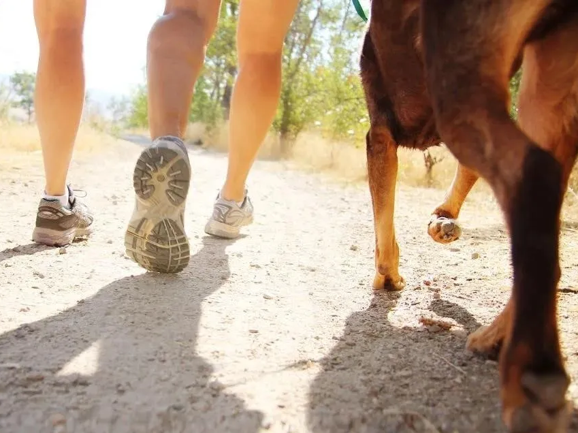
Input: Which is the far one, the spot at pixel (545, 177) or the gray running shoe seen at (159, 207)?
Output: The gray running shoe seen at (159, 207).
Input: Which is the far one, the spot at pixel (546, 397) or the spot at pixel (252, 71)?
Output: The spot at pixel (252, 71).
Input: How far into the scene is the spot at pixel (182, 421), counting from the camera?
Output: ~79.6 cm.
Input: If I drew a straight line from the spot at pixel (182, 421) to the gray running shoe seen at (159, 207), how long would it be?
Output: ~51.5 cm.
